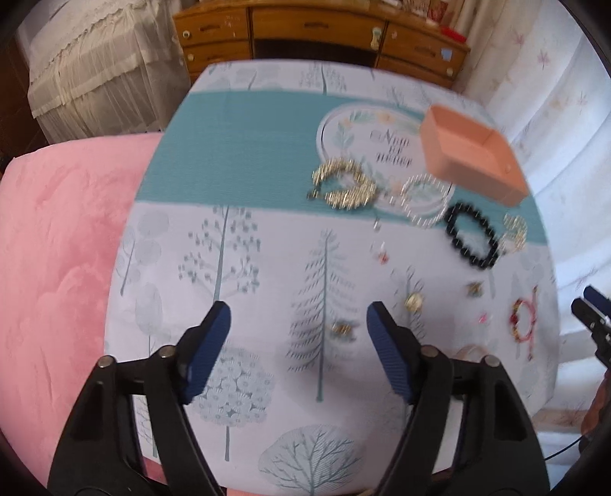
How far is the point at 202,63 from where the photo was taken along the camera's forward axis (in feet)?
2.50

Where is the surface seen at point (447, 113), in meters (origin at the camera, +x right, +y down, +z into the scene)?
(0.236, -0.202, 0.280)

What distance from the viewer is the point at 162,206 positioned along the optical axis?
242 mm

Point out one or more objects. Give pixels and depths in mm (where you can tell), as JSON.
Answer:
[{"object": "tree-print cloth", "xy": [228, 267], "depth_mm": 218}, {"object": "earring", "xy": [343, 329], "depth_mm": 199}, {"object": "pink bed cover", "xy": [57, 248]}]

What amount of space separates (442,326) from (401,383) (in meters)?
0.18

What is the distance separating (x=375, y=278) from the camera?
8.60 inches

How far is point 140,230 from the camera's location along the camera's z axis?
0.753 ft

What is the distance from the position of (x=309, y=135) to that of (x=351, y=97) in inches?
5.10

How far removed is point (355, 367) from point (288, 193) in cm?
18.9

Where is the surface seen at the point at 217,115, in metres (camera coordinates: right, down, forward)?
(-0.124, -0.188, 0.303)

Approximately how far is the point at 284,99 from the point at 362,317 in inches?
12.81

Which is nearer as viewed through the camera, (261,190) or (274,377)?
(274,377)

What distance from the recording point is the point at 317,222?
0.784 ft

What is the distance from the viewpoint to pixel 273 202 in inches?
9.71

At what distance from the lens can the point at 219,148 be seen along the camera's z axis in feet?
0.90

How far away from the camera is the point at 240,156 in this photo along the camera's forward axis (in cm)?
27.0

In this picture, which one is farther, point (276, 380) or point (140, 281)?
point (140, 281)

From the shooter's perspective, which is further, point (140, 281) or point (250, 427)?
point (140, 281)
